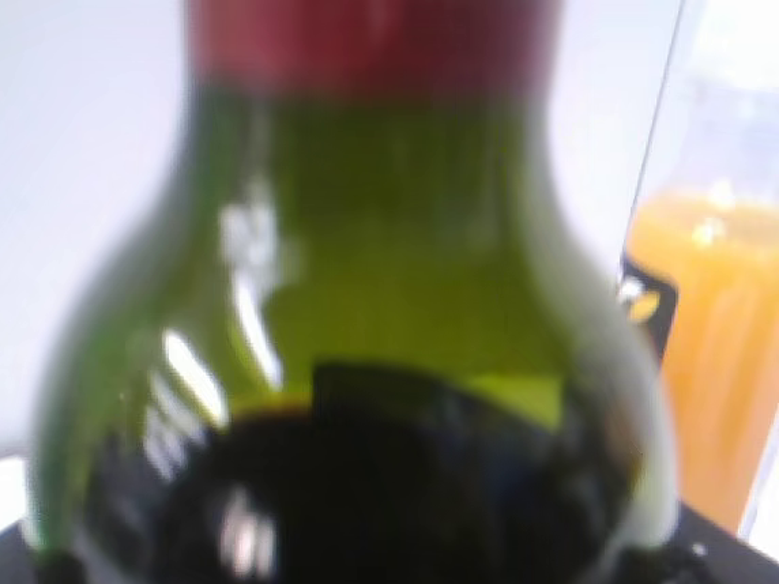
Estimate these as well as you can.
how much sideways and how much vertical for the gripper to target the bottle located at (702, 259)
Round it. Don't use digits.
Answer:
right by three inches, up by one inch
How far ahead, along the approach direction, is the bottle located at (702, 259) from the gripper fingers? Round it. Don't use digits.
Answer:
two inches
